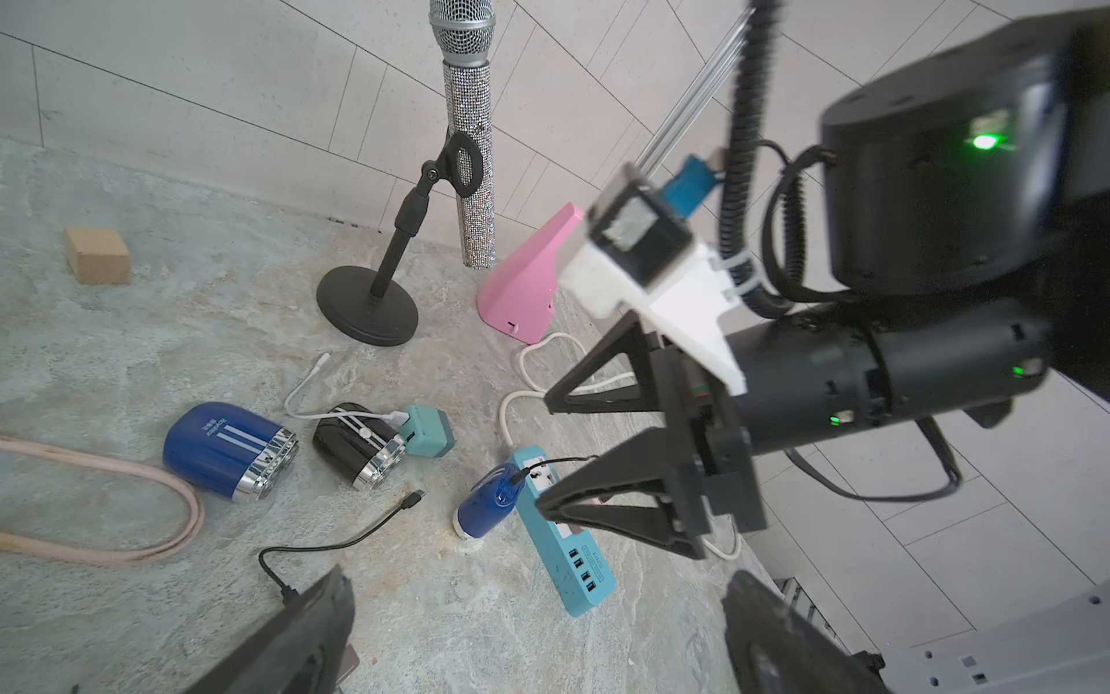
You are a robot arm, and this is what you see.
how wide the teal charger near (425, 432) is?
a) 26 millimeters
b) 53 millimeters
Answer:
b
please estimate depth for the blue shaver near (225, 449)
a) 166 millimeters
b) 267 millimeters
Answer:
b
